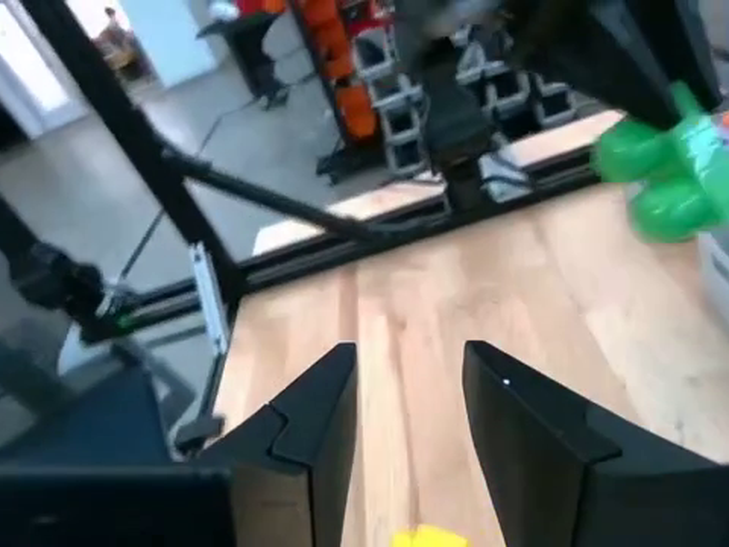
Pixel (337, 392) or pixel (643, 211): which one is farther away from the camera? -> Pixel (643, 211)
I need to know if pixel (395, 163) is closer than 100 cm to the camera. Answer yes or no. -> No
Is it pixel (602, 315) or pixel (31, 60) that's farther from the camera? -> Pixel (31, 60)
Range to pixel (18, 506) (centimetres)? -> Around 3.4 cm
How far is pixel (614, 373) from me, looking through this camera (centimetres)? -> Around 42.5 cm
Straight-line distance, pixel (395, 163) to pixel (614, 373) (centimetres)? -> Around 208.8 cm
